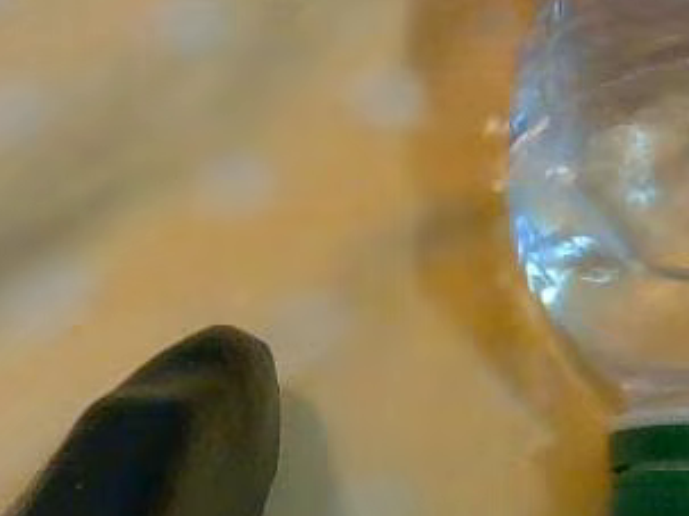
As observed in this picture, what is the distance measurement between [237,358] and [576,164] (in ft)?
0.16

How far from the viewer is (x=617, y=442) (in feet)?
0.36

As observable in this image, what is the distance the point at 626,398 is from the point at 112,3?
99mm

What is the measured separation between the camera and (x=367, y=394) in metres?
0.12

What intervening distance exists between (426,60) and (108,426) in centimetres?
8.9

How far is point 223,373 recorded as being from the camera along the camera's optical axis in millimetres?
92

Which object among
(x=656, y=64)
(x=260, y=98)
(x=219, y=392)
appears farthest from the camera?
(x=260, y=98)

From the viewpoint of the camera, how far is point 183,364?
9.1 centimetres

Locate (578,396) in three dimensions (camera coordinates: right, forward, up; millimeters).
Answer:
(31, 120, -19)

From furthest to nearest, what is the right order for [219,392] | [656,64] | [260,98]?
1. [260,98]
2. [656,64]
3. [219,392]

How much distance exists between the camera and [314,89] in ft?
0.47

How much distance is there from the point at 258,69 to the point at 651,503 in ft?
0.28

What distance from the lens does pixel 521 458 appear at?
0.11 m

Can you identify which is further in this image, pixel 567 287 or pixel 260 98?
pixel 260 98

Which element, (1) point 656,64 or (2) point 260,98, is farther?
(2) point 260,98

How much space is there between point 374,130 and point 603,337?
0.05 meters

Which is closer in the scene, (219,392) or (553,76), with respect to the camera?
(219,392)

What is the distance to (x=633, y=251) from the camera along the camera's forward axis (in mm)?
110

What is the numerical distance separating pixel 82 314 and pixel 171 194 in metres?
0.02

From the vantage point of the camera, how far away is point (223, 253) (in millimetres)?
126

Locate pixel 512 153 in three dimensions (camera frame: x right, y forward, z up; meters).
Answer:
(0.025, 0.133, 0.015)

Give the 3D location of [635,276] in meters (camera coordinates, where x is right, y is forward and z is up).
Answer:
(0.036, 0.110, -0.002)

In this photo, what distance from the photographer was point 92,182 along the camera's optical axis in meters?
0.13
